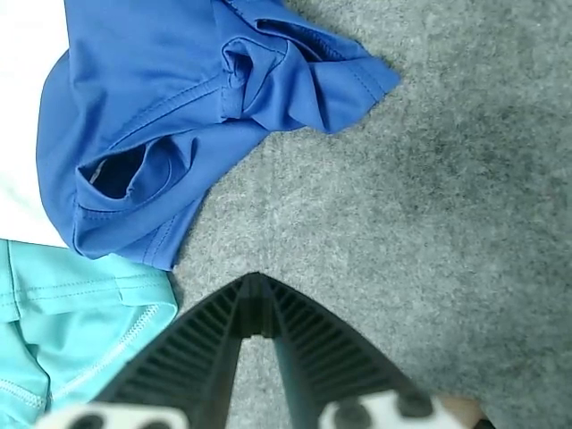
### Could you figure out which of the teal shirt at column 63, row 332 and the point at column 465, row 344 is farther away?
teal shirt at column 63, row 332

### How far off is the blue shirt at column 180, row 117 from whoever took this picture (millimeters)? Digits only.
232

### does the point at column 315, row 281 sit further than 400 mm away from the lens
No

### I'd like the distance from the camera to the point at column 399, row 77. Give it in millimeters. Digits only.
225

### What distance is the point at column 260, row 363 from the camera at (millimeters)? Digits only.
244

